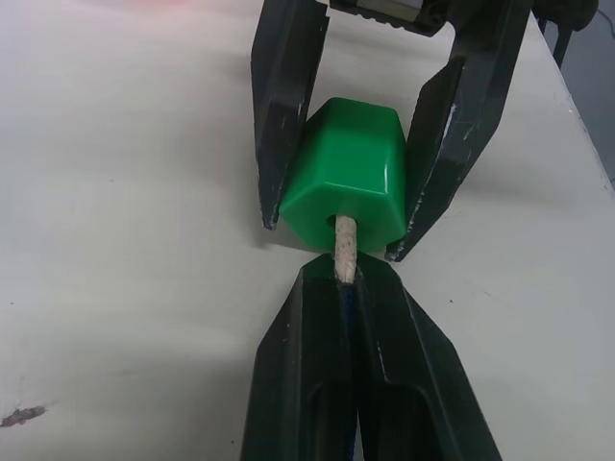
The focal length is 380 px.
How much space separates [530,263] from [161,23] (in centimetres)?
16.9

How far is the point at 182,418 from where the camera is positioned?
0.256 feet

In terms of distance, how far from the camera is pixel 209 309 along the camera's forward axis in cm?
9.1

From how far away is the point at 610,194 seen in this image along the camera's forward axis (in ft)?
0.45

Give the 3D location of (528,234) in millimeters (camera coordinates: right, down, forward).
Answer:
(71, 2, 120)

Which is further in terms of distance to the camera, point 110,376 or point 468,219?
point 468,219

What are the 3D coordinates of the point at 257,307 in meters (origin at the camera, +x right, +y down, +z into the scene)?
(-0.013, 0.019, 0.093)

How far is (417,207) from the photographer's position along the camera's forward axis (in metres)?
0.09

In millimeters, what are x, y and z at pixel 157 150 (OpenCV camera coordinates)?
(-47, -25, 118)

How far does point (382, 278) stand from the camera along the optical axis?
81 mm

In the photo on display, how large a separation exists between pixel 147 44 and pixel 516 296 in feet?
0.53

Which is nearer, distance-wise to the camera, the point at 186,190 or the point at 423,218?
the point at 423,218

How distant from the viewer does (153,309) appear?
90 mm

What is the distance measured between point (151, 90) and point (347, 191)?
0.09m

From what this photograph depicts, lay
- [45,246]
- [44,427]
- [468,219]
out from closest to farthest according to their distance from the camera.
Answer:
[44,427] < [45,246] < [468,219]

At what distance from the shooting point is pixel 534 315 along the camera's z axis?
0.10m

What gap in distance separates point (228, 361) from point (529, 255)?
94 mm

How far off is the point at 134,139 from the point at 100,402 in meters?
0.08

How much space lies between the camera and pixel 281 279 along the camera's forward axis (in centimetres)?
9.8

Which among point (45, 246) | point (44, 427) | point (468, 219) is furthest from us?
point (468, 219)

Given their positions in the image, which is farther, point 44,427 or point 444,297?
point 444,297

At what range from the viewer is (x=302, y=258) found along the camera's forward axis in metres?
0.10

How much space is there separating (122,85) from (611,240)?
17.6cm
